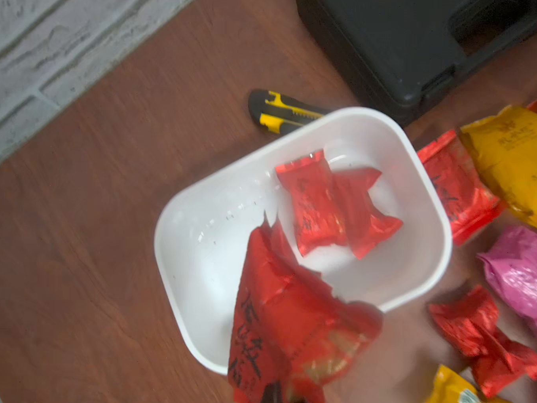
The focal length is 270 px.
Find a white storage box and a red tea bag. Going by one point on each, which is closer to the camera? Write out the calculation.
White storage box: pixel (209, 219), depth ~ 30.3 cm
Red tea bag: pixel (370, 227), depth ~ 26.3 cm
Compare the depths: 26.3 < 30.3
Answer: red tea bag
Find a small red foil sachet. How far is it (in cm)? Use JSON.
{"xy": [505, 359], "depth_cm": 23.0}
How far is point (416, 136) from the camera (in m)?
0.293
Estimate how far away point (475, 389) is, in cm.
24.9
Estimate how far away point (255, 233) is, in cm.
10.8
